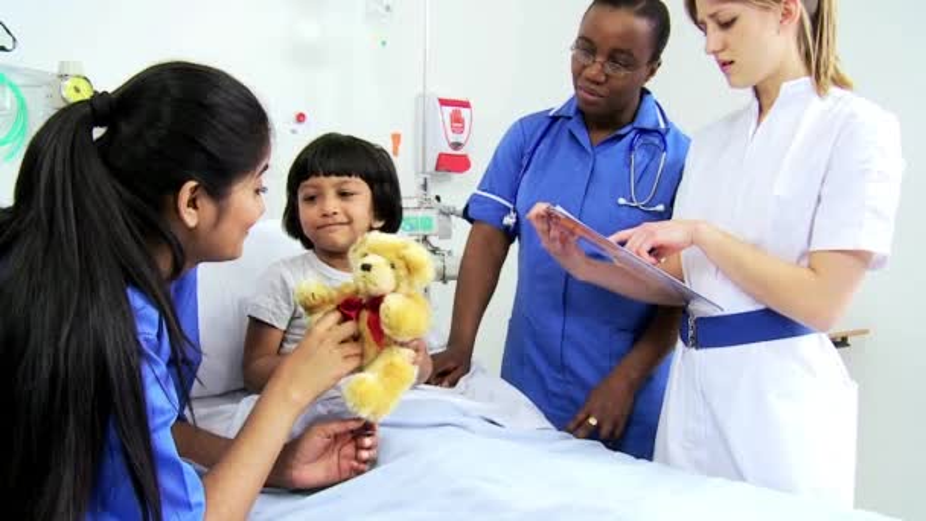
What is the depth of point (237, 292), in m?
1.546
